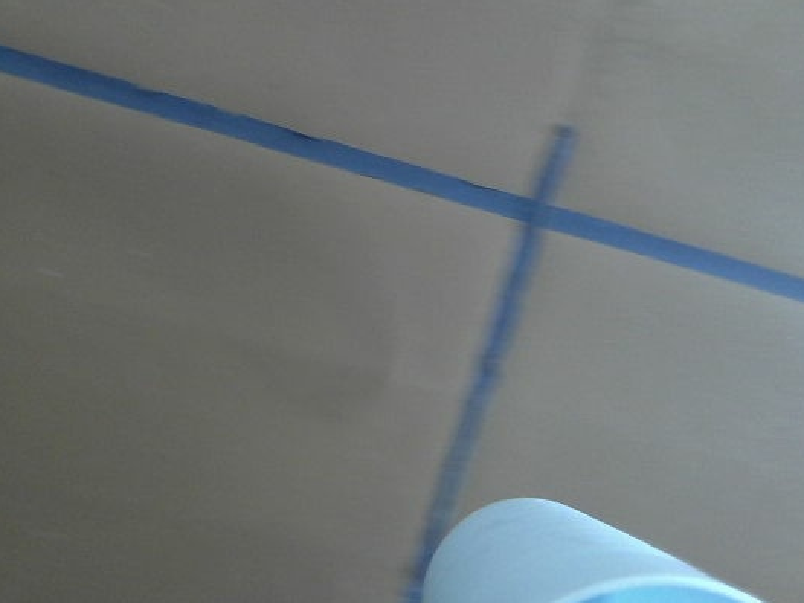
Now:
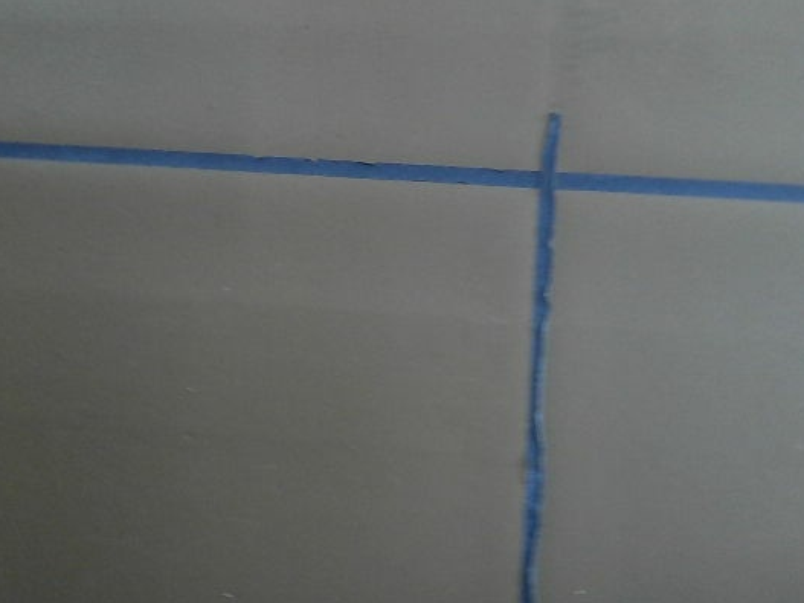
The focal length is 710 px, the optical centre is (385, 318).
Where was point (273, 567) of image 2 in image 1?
out of view
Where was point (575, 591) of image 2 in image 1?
out of view
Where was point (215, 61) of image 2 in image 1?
out of view
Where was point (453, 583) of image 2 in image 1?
out of view
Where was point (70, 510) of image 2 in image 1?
out of view
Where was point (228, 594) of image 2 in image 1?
out of view
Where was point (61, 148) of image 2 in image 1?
out of view
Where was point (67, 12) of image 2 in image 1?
out of view
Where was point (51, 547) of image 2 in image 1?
out of view
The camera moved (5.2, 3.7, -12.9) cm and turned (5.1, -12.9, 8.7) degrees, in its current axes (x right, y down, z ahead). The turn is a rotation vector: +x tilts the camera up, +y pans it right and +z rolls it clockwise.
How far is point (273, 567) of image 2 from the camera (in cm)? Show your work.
Same point in image 1: out of view, so can't triangulate
Depth ≈ 40.3 cm
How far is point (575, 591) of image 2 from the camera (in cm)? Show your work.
Same point in image 1: out of view, so can't triangulate
Depth ≈ 38.7 cm
